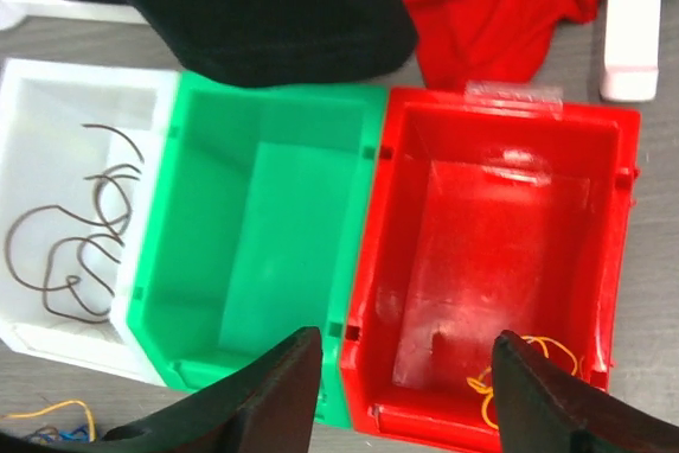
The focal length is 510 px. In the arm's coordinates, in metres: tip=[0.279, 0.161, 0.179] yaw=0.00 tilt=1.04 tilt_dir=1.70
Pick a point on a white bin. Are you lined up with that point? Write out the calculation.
White bin: at (44, 151)
Where the gripper would land, going straight down: (465, 350)
Gap right in the image ~ -0.262 m
Gap up in the image ~ 0.127 m
Image right, in the arm's axes = (cos(yaw), sin(yaw)) = (cos(0.00), sin(0.00)) = (1.000, 0.000)
Image up, in the arm's axes = (-sin(yaw), cos(yaw)) = (0.000, 1.000)
Move = gap right * image right + gap up * image up = -0.262 * (1.000, 0.000) + 0.127 * (0.000, 1.000) = (-0.262, 0.127) m
Goal = tip + move = (0.279, 0.161) + (-0.262, 0.127) = (0.017, 0.288) m
Length of the move = sqrt((-0.262)**2 + 0.127**2) = 0.291 m
Lined up (within 0.02 m)? 0.291 >= 0.02, so no
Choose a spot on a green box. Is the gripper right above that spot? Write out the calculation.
Green box: at (247, 267)
Where the gripper would land, going straight down: (465, 350)
Gap right in the image ~ -0.144 m
Gap up in the image ~ 0.055 m
Image right, in the arm's axes = (cos(yaw), sin(yaw)) = (cos(0.00), sin(0.00)) = (1.000, 0.000)
Image up, in the arm's axes = (-sin(yaw), cos(yaw)) = (0.000, 1.000)
Move = gap right * image right + gap up * image up = -0.144 * (1.000, 0.000) + 0.055 * (0.000, 1.000) = (-0.144, 0.055) m
Goal = tip + move = (0.279, 0.161) + (-0.144, 0.055) = (0.135, 0.216) m
Length of the move = sqrt((-0.144)**2 + 0.055**2) = 0.154 m
Lined up (within 0.02 m)? 0.154 >= 0.02, so no
